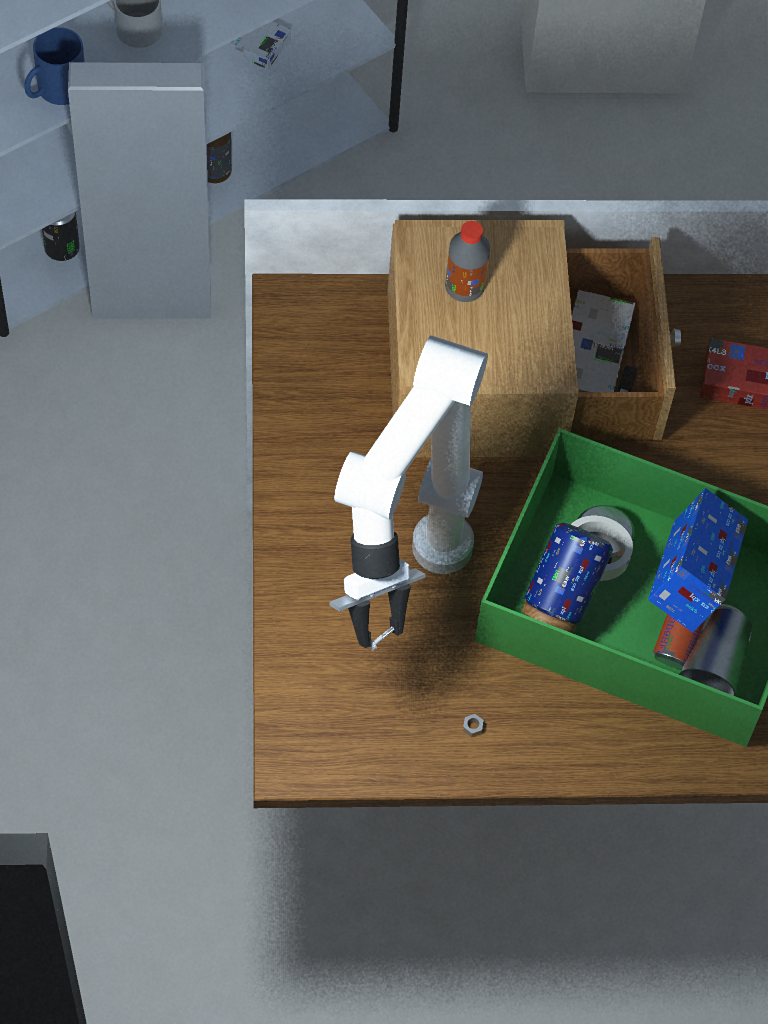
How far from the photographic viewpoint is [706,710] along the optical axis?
10.761ft

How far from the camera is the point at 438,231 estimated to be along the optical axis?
3.51m

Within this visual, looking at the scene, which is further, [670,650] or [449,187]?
[449,187]

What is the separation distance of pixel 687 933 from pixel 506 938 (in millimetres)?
297

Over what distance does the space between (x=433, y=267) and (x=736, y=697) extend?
0.76 metres

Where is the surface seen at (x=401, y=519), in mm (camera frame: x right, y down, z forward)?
(25, 11, 3473)

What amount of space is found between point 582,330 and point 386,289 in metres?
0.31

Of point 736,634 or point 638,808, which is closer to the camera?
point 736,634

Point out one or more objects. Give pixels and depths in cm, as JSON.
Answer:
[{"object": "cup", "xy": [720, 651], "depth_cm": 328.2}, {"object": "jar", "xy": [567, 577], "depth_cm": 328.1}]

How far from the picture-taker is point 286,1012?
3.88 metres

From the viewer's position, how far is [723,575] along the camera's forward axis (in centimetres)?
322.3

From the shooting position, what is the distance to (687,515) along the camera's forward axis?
333.8 cm

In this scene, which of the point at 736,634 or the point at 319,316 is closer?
the point at 736,634

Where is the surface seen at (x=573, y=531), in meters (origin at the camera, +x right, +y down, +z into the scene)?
(0.256, 0.026, 3.284)

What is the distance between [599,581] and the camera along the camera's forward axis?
11.268ft

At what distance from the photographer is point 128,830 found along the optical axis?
4019 mm

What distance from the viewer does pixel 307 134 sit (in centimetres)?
473.2

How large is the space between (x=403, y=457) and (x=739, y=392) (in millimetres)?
803
